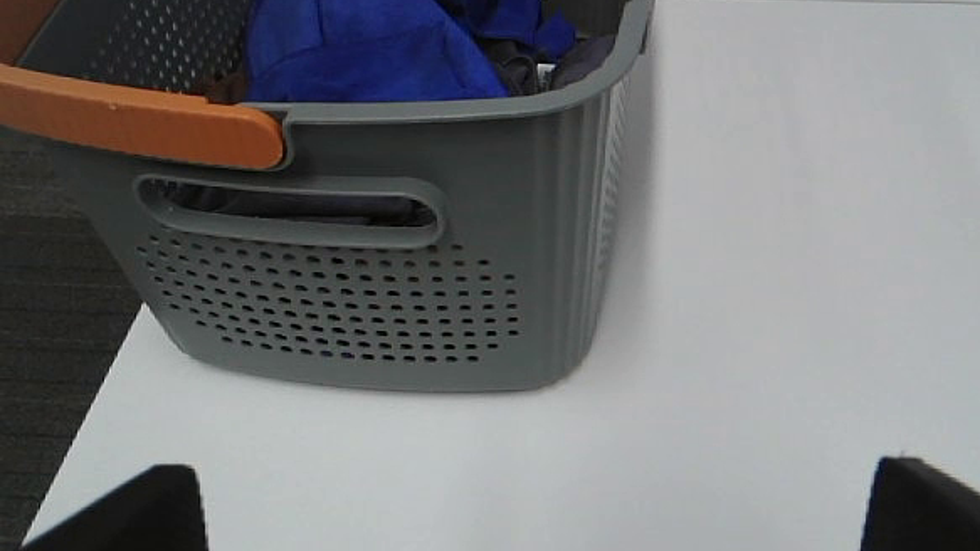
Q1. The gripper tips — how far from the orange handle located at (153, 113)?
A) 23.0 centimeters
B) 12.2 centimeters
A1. A

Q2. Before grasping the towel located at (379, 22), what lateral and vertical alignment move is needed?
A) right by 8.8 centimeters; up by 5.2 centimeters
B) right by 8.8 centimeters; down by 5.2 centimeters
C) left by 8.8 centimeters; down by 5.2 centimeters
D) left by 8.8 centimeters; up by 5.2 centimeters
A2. D

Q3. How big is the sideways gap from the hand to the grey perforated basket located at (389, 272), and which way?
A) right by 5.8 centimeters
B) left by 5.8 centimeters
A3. B

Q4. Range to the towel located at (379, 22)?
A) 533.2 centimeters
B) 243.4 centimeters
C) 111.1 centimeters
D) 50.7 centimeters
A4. D

